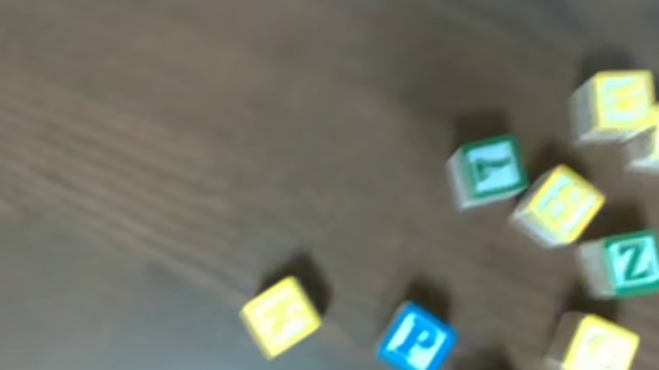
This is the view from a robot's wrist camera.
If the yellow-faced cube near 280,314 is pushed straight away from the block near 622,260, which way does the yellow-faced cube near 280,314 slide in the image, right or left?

left

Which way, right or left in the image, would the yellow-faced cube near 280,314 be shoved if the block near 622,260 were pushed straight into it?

left

